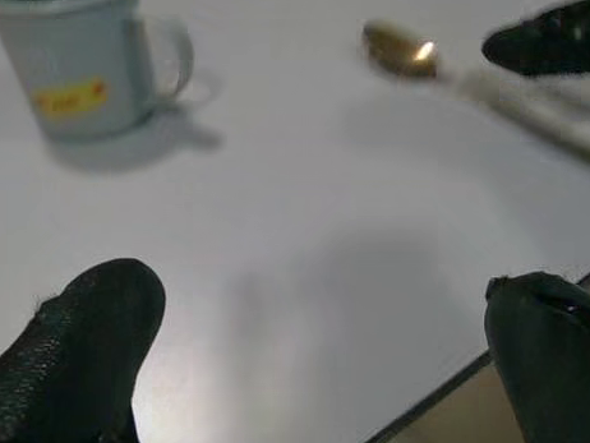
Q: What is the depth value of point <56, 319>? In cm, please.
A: Looks like 7.1 centimetres.
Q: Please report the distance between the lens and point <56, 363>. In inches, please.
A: Maybe 2.5 inches.
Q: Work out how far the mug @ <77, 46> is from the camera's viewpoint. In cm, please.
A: Looks like 25.4 centimetres.
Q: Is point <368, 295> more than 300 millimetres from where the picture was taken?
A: no
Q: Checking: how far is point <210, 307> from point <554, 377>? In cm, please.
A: The distance is about 16.1 centimetres.
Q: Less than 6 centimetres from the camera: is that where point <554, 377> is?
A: no
